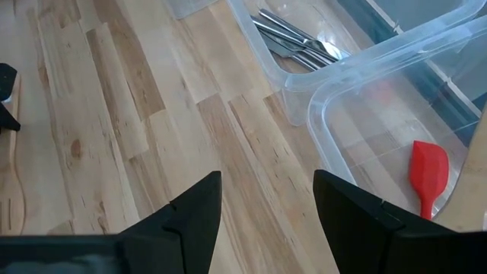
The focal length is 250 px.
Is the gripper going to be short of the red spatula even after moving 10 inches in the direction it points? Write 1 for yes and 0 for no.
=> 0
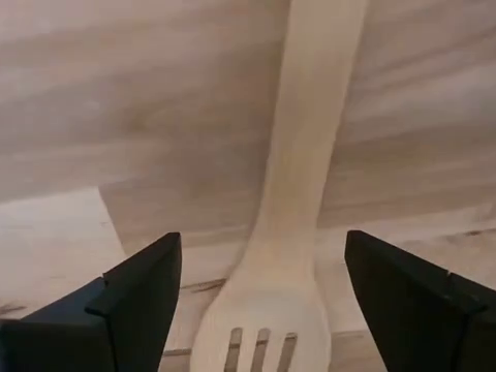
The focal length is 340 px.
Is the gripper going to be short of the light wooden spatula even after moving 2 inches in the direction it points? Write 1 for yes and 0 for no.
=> 0
